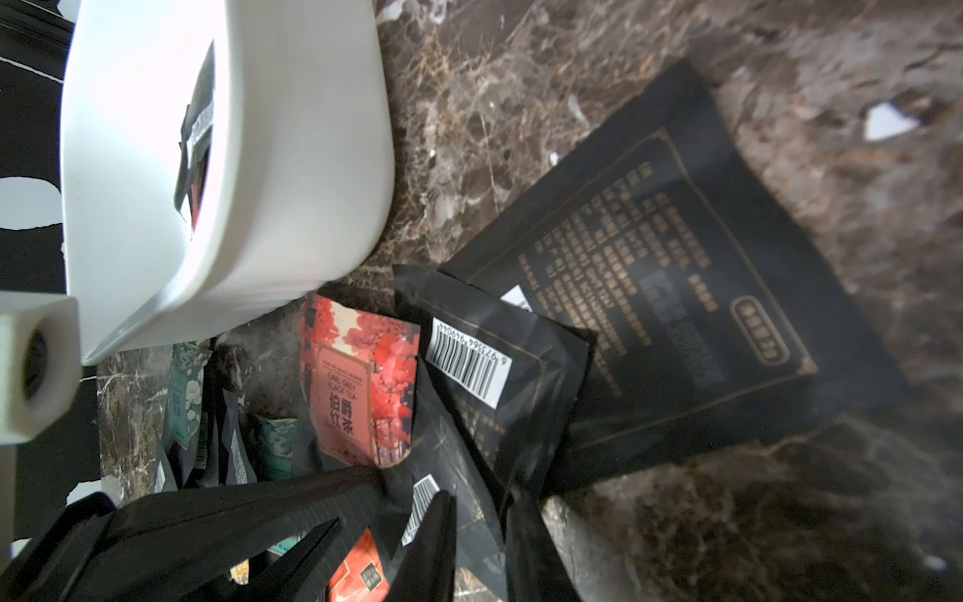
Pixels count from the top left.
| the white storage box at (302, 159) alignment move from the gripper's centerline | 50 mm to the left; 80 mm up |
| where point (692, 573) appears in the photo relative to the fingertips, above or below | below |
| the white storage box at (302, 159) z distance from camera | 96 mm |
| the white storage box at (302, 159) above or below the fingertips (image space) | above |
